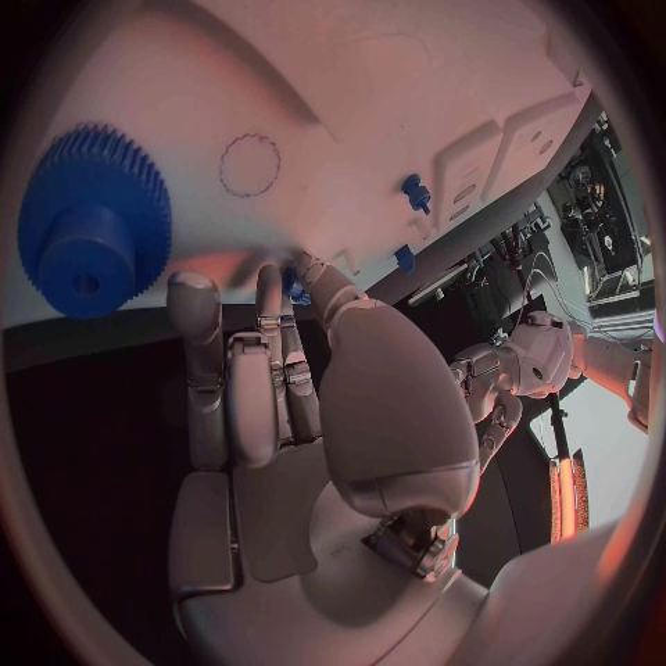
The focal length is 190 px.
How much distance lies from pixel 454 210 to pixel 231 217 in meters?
0.199

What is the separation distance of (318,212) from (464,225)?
0.884ft

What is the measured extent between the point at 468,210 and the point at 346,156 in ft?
0.640

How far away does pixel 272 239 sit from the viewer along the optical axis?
0.102 meters

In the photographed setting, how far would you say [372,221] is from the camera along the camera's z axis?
5.24 inches

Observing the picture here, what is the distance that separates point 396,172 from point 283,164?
7.0cm

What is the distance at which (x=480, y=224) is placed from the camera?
0.256 m

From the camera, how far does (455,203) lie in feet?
0.450

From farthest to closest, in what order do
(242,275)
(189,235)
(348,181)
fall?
(242,275) → (348,181) → (189,235)

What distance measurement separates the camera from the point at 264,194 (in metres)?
0.072

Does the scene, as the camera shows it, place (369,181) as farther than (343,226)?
No

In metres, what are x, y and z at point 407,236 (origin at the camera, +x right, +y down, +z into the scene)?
(0.088, -0.085, 0.186)

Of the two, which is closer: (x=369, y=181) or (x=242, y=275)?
(x=369, y=181)

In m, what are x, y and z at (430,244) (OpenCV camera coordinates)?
(0.156, -0.106, 0.246)

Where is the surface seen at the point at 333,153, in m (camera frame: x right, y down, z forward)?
(0.003, -0.063, 0.068)

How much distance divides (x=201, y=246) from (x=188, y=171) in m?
0.037

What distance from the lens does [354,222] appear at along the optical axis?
125 millimetres

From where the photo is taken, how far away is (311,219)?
0.103 m

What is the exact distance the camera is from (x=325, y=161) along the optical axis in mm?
71

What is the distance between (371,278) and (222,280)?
203 millimetres

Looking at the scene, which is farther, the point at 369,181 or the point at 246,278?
the point at 246,278

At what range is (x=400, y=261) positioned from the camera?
0.698 feet

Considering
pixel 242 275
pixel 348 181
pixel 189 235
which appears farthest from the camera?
pixel 242 275
